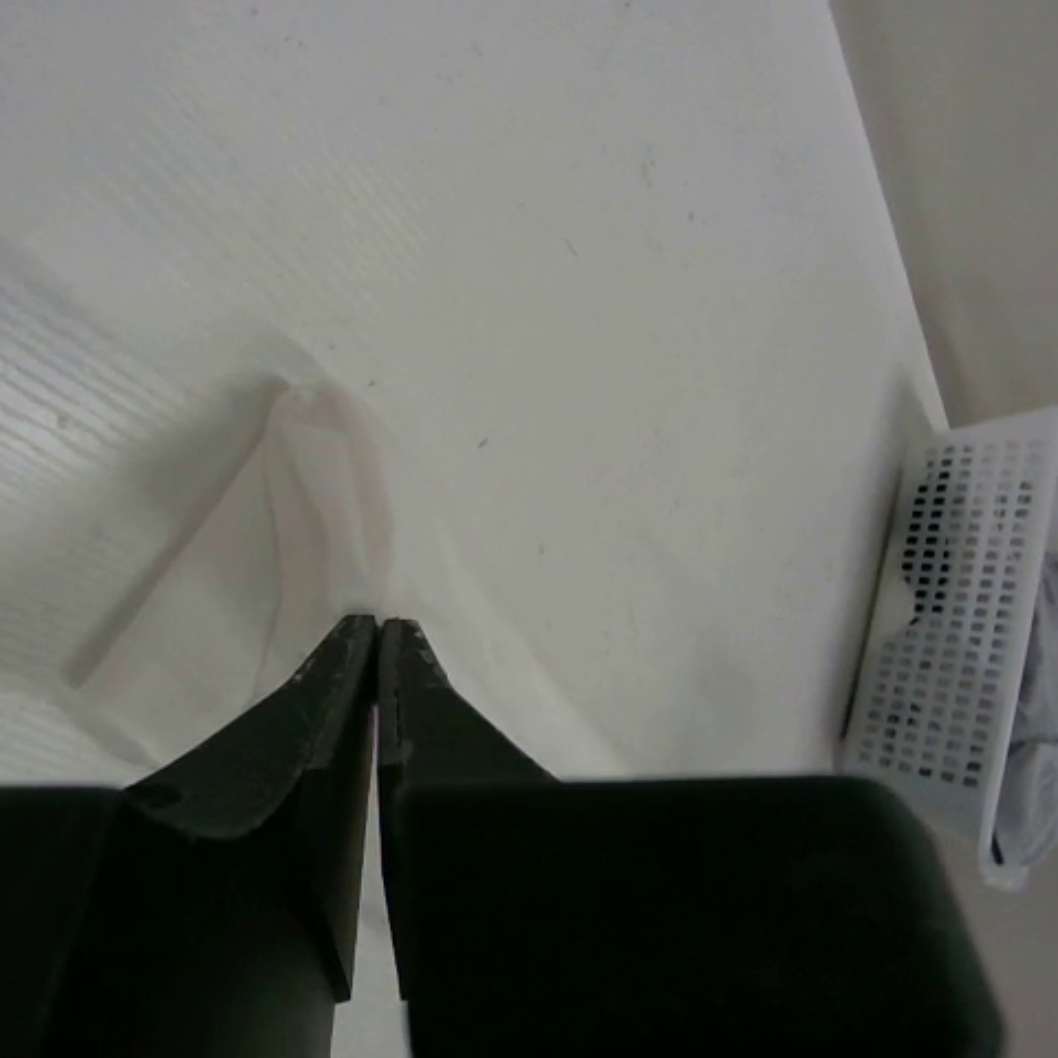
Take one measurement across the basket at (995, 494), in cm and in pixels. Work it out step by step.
Physical size ~ 10.2 cm
Edge pixels: (876, 601), (1029, 635)
Apparent size = sqrt((1029 - 876)**2 + (635 - 601)**2) = 157 px
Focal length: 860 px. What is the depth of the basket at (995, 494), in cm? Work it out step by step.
Distance from the camera = focal length * physical size / apparent size = 860 * 10.2 / 157 = 55.9 cm
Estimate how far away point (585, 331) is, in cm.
32.9
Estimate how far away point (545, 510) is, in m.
0.322
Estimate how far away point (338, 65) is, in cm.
23.0
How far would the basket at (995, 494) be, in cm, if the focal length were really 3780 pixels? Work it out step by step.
Distance from the camera = focal length * physical size / apparent size = 3780 * 10.2 / 157 = 245.6 cm
